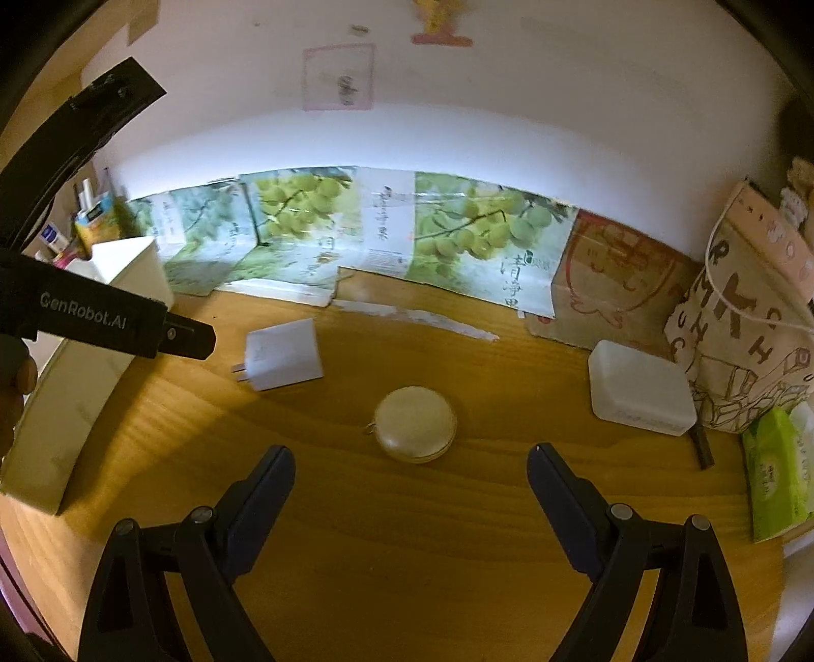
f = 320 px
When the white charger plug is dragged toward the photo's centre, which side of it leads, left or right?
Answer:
right
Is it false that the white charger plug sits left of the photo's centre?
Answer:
no
